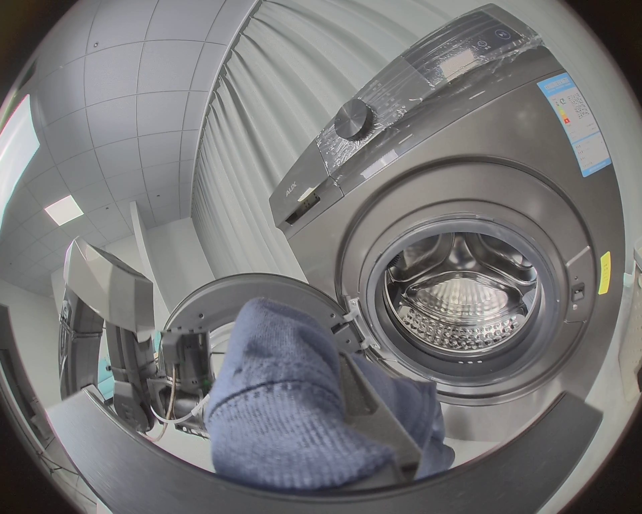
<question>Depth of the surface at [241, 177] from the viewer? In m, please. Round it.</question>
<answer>around 1.43 m</answer>
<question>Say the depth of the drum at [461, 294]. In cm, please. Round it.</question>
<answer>around 45 cm</answer>
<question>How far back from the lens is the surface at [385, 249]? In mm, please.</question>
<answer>around 266 mm</answer>
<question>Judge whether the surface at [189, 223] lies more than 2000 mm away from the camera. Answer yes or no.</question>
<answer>yes</answer>
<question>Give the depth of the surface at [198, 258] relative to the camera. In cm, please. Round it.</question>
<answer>around 343 cm</answer>
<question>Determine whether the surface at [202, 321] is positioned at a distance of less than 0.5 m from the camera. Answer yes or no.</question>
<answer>yes</answer>
